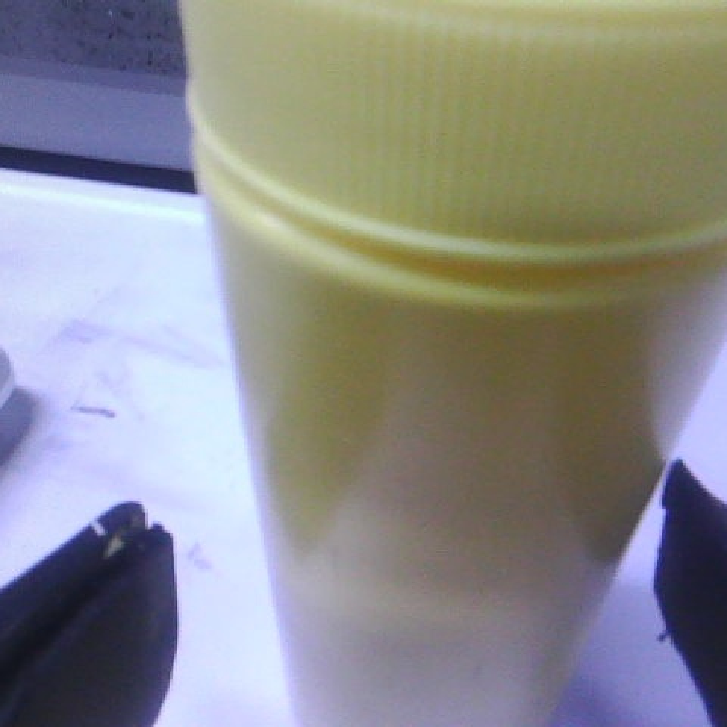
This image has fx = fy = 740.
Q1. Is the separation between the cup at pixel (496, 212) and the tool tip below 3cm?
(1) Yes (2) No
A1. (2)

